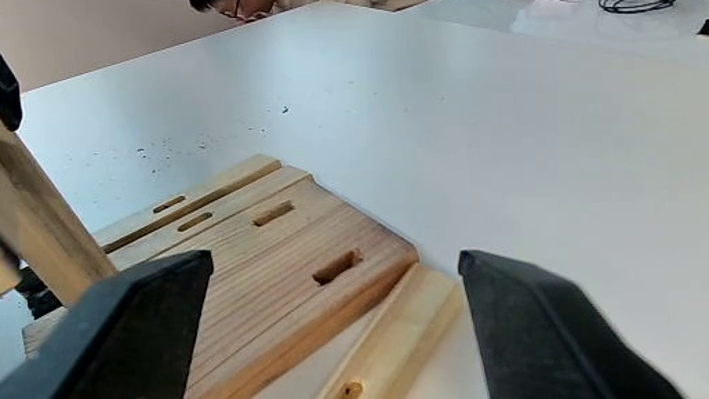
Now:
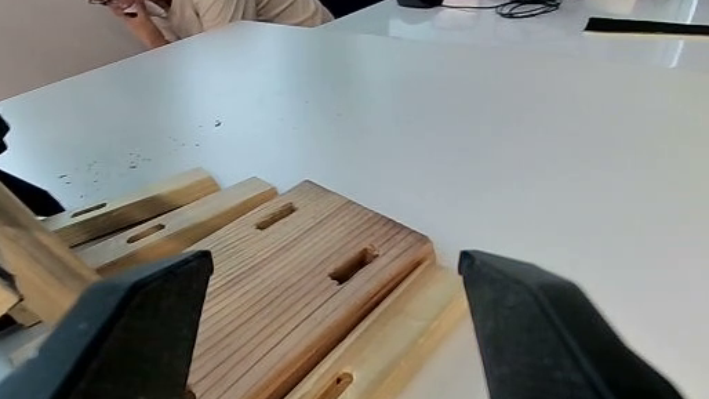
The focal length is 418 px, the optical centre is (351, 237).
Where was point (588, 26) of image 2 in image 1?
[703, 29]
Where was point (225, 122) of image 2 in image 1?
[293, 108]
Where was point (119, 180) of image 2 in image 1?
[188, 158]
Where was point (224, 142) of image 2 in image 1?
[288, 129]
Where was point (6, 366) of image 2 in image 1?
hidden
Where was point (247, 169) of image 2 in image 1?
[305, 159]
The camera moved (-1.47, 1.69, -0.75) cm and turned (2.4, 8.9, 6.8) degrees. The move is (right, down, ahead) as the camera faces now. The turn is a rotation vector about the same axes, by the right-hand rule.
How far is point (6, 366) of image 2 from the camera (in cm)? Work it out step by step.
Same point in image 1: hidden, so can't triangulate
Estimated depth ≈ 25.8 cm
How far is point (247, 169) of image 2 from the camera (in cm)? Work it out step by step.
Same point in image 1: (305, 159)
Lens distortion: small
Corrected for the turn = (305, 159) rotated by (-2.4, -8.9, -6.8) degrees = (230, 185)
Disparity in x = 230 - 247 = -17 px
Pixels from centre = 230 - 351 = -121 px
Depth = (focal length * move right - pixels from centre * move ahead) / disparity = (418 * (-1.47) - (-121) * (-0.75)) / (-17) = (-614.46 - 90.75) / (-17) = -705.21 / (-17) = 41.5 cm
